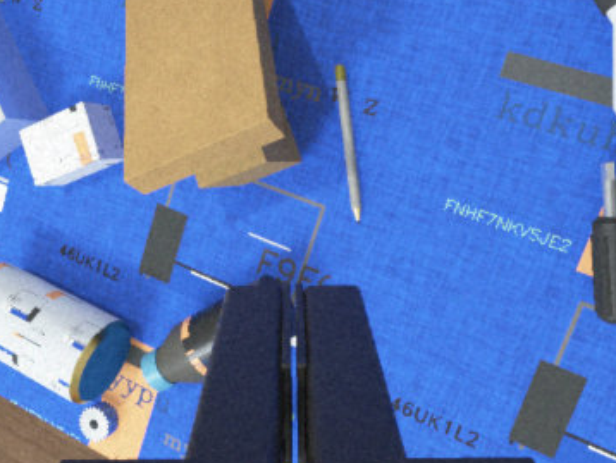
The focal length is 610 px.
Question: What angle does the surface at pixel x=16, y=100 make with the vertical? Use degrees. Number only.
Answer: 0

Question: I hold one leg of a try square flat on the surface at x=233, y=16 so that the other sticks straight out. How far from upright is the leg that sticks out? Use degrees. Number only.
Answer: 29

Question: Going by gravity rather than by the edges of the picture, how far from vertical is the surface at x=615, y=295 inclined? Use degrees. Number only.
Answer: 83

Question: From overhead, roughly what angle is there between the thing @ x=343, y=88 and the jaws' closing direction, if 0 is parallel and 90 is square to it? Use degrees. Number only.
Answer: 83

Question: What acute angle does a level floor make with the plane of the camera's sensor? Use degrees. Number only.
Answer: 19

